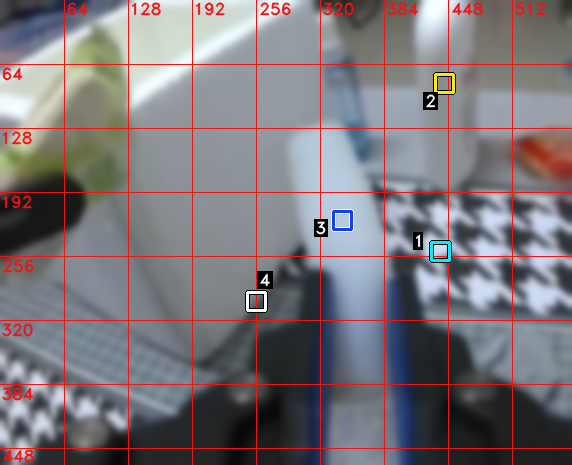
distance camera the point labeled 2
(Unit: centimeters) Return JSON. {"answer_cm": 32.9}
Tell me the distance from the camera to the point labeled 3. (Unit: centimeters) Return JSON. {"answer_cm": 14.8}
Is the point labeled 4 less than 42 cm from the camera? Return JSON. {"answer": true}
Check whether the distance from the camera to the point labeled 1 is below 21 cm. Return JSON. {"answer": false}
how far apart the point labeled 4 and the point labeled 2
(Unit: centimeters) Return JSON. {"answer_cm": 19.0}
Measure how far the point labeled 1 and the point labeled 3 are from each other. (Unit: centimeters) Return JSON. {"answer_cm": 21.0}
